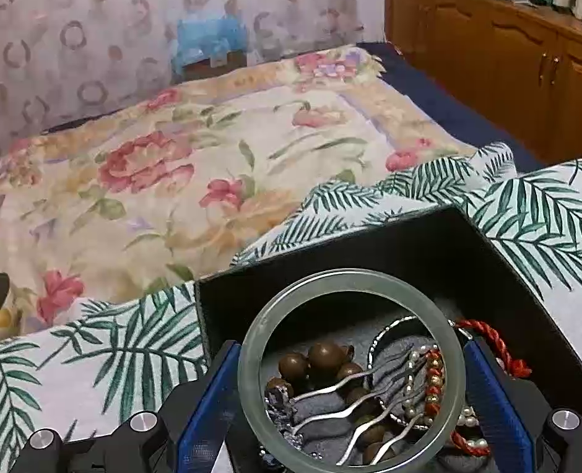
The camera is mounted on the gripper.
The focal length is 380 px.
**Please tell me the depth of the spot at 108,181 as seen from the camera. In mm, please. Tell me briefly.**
It's about 864 millimetres away.

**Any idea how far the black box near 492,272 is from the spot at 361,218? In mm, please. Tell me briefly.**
Straight line: 361 millimetres.

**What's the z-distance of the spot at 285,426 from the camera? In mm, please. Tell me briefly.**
137 millimetres.

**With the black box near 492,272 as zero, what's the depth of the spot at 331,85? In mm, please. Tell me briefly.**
Around 934 millimetres deeper.

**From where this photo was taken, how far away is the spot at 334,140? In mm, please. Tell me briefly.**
The spot at 334,140 sits about 844 millimetres away.

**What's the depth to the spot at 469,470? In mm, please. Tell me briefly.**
The spot at 469,470 sits about 130 millimetres away.

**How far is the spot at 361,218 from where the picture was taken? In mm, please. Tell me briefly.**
I'd estimate 509 millimetres.

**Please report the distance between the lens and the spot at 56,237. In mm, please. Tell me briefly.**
The camera is 732 millimetres from the spot at 56,237.

